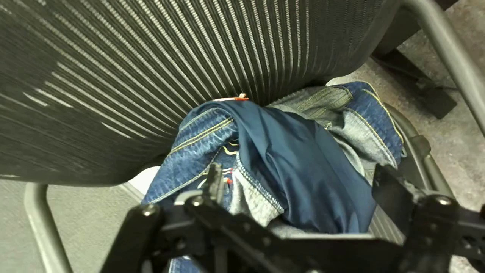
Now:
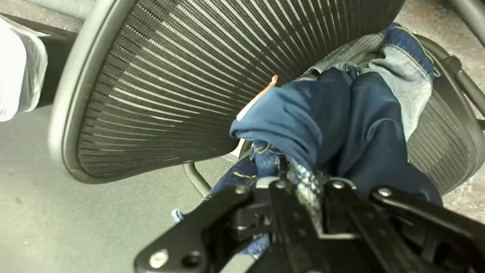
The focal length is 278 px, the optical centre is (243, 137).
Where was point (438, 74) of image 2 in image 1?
[405, 154]
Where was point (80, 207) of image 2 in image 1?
out of view
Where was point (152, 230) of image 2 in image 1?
out of view
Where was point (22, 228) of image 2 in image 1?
out of view
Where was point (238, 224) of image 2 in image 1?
on the gripper
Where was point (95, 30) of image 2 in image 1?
out of view
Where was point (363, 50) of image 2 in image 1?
[323, 103]
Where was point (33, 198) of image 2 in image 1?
out of view
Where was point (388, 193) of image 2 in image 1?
on the gripper
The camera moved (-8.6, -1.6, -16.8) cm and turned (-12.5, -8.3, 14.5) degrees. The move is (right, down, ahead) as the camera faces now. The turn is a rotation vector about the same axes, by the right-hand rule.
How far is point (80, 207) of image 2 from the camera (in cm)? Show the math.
Same point in image 1: out of view, so can't triangulate
Depth ≈ 150.0 cm
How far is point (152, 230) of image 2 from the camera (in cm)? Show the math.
Same point in image 1: out of view, so can't triangulate
Depth ≈ 143.9 cm
